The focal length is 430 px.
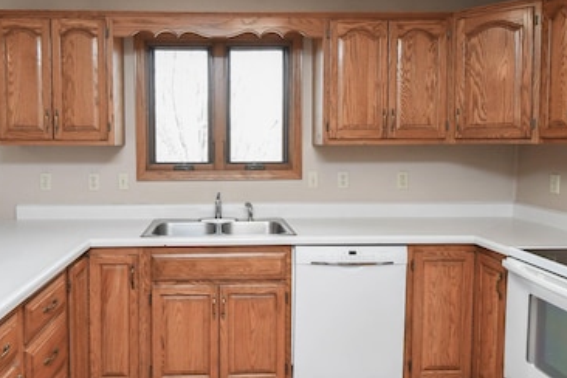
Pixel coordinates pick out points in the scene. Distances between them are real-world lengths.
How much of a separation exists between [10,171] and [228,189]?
4.63 ft

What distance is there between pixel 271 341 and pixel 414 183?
1407 millimetres

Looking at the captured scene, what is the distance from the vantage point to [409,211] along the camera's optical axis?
2935 millimetres

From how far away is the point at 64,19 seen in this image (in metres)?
2.21

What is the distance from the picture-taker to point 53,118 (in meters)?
2.27

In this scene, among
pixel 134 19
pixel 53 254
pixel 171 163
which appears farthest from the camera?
pixel 171 163

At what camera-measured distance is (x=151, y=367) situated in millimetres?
2252

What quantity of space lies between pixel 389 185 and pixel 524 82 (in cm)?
96

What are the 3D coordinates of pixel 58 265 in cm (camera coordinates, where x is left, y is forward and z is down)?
(95, 171, 32)

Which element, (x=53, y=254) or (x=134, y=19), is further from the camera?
(x=134, y=19)

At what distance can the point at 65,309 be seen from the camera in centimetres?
192

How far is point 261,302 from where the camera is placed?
2.30 m

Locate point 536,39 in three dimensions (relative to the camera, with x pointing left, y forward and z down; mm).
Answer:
(-1319, 2361, -799)

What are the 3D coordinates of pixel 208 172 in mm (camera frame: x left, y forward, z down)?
(511, 2777, -114)

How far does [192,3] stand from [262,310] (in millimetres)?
1902

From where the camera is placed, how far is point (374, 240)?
234cm

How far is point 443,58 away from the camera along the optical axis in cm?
256

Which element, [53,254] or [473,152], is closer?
[53,254]

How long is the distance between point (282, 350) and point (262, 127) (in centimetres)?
138

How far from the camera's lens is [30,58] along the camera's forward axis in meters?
2.21

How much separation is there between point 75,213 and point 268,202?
1.25m

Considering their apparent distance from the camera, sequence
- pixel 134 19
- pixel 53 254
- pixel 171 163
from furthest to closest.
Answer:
pixel 171 163 → pixel 134 19 → pixel 53 254
